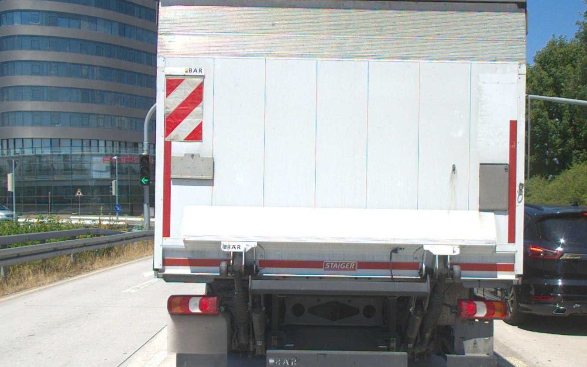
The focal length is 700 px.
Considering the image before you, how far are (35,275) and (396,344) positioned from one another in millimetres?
11117

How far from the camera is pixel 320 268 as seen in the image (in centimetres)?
477

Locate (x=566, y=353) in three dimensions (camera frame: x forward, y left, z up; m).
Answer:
(7.64, -3.00, -1.77)

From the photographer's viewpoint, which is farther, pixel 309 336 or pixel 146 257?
pixel 146 257

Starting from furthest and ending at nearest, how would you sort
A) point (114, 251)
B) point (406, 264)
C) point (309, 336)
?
point (114, 251) → point (309, 336) → point (406, 264)

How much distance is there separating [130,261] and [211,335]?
15303mm

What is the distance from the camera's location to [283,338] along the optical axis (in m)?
5.21

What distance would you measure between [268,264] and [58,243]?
12.3 meters

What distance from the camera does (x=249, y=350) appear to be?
500 cm

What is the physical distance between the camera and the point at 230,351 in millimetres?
5211

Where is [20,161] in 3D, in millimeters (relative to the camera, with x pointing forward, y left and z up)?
(49079, 18863, 1429)

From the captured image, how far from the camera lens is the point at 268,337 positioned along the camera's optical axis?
5.14 metres

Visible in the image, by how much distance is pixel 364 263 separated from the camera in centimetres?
473

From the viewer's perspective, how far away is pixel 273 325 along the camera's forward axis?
16.4ft

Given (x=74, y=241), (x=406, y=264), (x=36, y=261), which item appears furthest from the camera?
(x=74, y=241)

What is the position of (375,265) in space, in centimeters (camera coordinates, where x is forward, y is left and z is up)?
(473, -55, -53)

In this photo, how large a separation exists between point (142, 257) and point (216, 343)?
17012mm

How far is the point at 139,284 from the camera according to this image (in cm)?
1404

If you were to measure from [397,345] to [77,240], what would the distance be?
528 inches

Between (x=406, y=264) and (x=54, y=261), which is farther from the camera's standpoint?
(x=54, y=261)

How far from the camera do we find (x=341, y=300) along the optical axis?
520 centimetres

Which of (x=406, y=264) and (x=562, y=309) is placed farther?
(x=562, y=309)

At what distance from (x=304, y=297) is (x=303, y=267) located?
1.62ft
